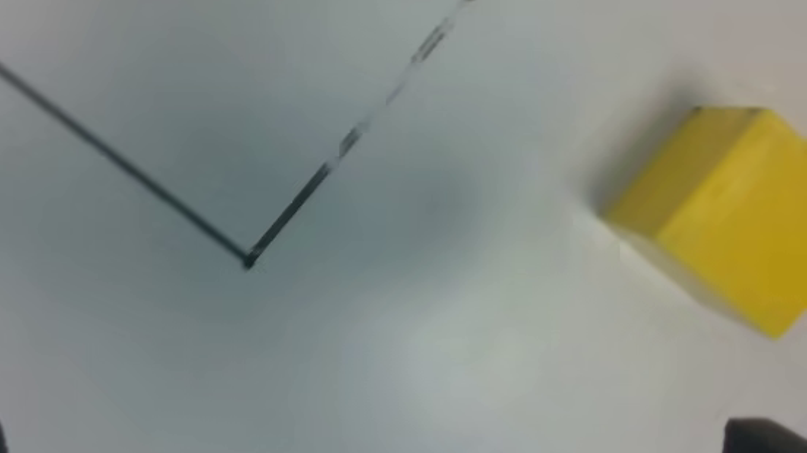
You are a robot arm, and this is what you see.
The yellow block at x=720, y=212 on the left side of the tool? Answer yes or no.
no
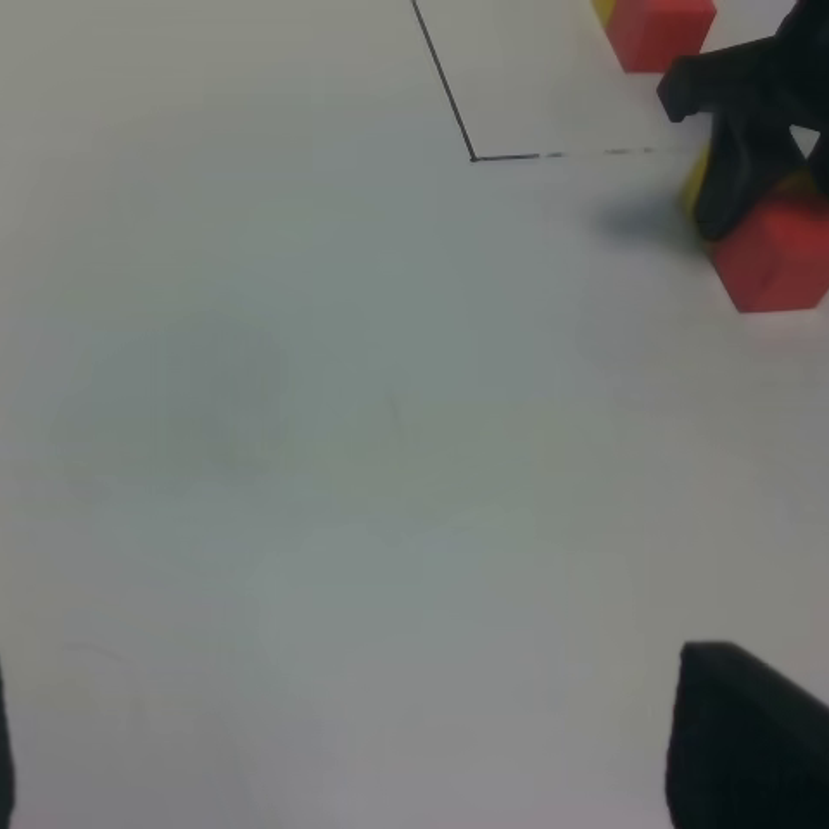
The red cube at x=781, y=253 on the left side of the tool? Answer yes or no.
no
